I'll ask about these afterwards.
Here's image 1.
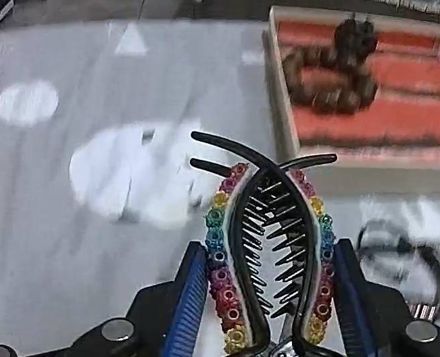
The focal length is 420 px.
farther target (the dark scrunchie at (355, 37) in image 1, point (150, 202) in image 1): The dark scrunchie at (355, 37) in image 1.
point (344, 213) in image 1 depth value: 0.267 meters.
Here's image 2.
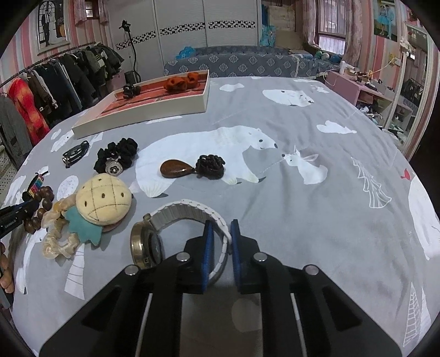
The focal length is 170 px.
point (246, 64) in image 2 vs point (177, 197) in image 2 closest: Point (177, 197) in image 2.
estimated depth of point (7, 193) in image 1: 0.264 meters.
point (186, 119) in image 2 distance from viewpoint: 0.268 meters.
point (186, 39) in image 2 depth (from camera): 2.387 meters.
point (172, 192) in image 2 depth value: 0.165 meters.
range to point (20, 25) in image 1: 2.084 meters.
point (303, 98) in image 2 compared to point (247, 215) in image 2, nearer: Point (247, 215) in image 2.
